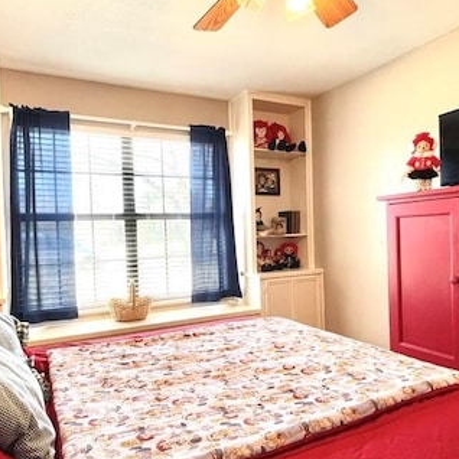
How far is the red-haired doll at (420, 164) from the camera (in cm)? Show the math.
Endpoints: (423, 131), (423, 190)
Physical size ≈ 38.0 cm
Apparent size = 190 - 131 = 59 px
Focal length ≈ 380 px
Distance from the camera = focal length × physical size / apparent size = 380 × 38.0 / 59 = 244.7 cm
